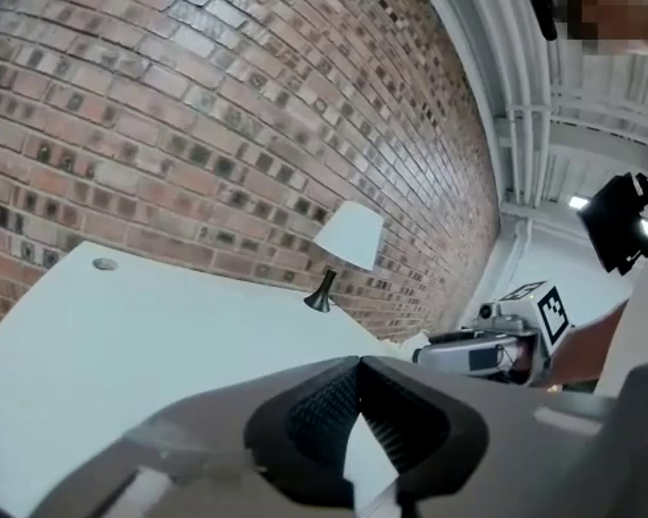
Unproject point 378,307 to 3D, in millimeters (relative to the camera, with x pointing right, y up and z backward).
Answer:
(316, -286, -1119)

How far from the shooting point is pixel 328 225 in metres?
0.614

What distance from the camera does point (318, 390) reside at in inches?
2.87

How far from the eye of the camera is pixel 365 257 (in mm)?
601

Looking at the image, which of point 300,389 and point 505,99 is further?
point 505,99

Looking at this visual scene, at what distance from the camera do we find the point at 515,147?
1.286m

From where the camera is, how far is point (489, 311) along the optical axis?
0.190 metres

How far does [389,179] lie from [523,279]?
316.3 centimetres

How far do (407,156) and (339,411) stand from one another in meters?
0.997

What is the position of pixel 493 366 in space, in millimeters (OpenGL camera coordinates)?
(153, -103, -132)

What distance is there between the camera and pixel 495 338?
14.2cm

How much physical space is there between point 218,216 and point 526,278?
377.0 centimetres

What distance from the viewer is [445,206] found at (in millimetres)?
1168

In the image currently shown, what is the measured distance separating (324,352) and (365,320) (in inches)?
27.83

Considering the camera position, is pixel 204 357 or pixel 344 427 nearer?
pixel 344 427

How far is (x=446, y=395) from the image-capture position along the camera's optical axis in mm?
56

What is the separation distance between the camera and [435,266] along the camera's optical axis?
1.393 meters

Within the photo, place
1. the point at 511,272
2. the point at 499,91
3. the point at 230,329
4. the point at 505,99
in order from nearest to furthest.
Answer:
the point at 230,329 → the point at 505,99 → the point at 499,91 → the point at 511,272

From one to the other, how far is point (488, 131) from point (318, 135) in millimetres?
1738

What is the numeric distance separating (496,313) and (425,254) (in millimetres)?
1144

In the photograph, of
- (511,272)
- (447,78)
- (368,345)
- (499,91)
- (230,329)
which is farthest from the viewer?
(511,272)

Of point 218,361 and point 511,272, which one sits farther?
point 511,272

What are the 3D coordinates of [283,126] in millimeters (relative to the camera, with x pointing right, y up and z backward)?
(-125, 379, -514)
